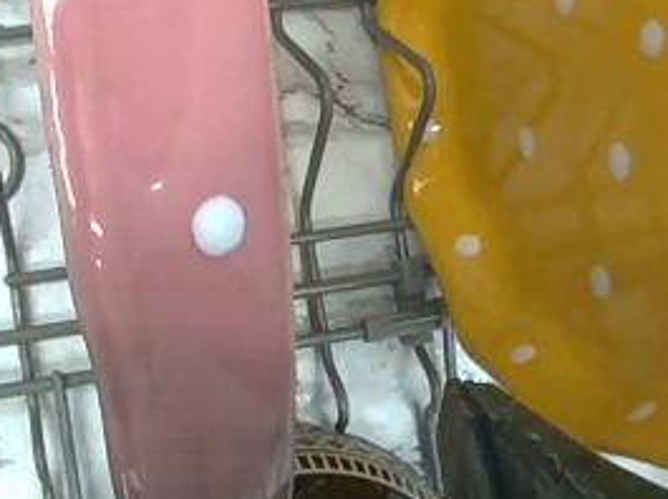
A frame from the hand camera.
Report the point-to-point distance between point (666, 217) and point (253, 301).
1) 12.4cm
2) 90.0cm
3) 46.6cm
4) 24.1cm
1
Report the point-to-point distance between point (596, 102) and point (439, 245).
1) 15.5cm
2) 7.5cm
2
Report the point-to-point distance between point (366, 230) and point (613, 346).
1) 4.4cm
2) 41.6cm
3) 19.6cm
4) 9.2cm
4
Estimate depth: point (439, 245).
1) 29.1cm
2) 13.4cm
1
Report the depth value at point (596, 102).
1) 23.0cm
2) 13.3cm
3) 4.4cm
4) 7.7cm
1
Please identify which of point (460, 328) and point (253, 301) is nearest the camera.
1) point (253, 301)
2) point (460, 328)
1
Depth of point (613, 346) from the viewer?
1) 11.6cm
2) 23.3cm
2
